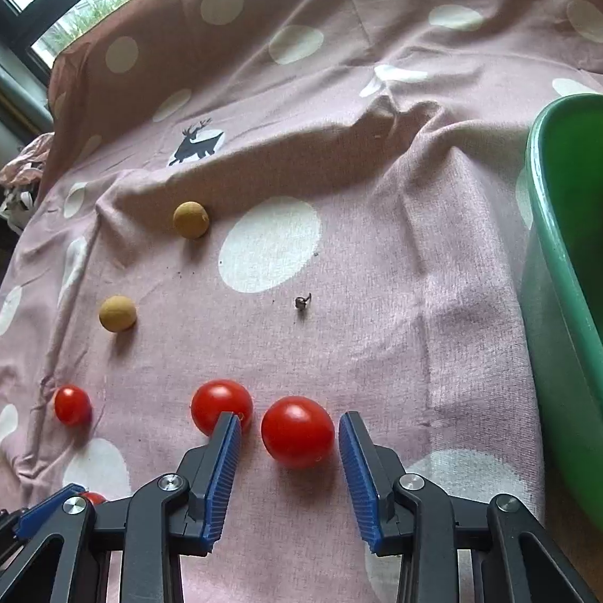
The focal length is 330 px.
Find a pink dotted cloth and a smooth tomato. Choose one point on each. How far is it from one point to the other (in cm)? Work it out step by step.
Pink dotted cloth: pixel (345, 121), depth ~ 17.0 cm
Smooth tomato: pixel (297, 431), depth ~ 11.9 cm
Difference in the image plane ~ 17.0 cm
Depth difference = 17.0 - 11.9 = 5.1 cm
Total distance = sqrt(difference in the image plane**2 + depth difference**2) = sqrt(17.0**2 + 5.1**2) = 17.7 cm
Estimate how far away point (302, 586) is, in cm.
10.9
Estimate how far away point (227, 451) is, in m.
0.10
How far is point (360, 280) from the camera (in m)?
0.16
